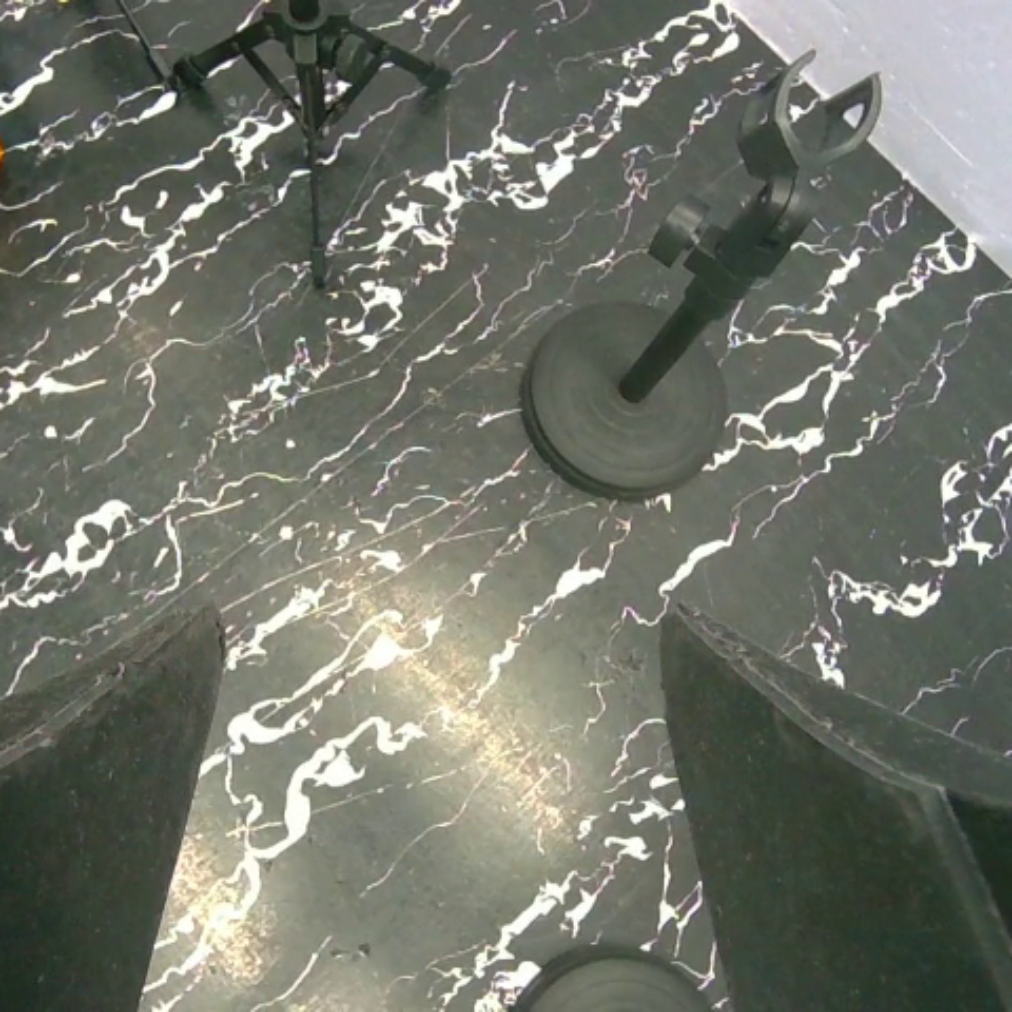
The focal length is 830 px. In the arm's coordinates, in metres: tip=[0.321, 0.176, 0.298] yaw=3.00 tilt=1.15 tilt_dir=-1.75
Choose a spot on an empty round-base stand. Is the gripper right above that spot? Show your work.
Empty round-base stand: at (625, 403)
Where the gripper would land: (391, 708)
Gap right in the image: about 0.123 m
Gap up in the image: about 0.162 m
Image right, in the arm's axes = (cos(yaw), sin(yaw)) = (cos(3.00), sin(3.00)) = (-0.990, 0.141)
Image up, in the arm's axes = (-sin(yaw), cos(yaw)) = (-0.141, -0.990)
Move = gap right * image right + gap up * image up = 0.123 * (-0.990, 0.141) + 0.162 * (-0.141, -0.990) = (-0.145, -0.143) m
Goal = tip + move = (0.321, 0.176) + (-0.145, -0.143) = (0.176, 0.033) m
Length of the move = sqrt((-0.145)^2 + (-0.143)^2) = 0.204 m
Lined up (within 0.02 m)? 0.204 >= 0.02, so no
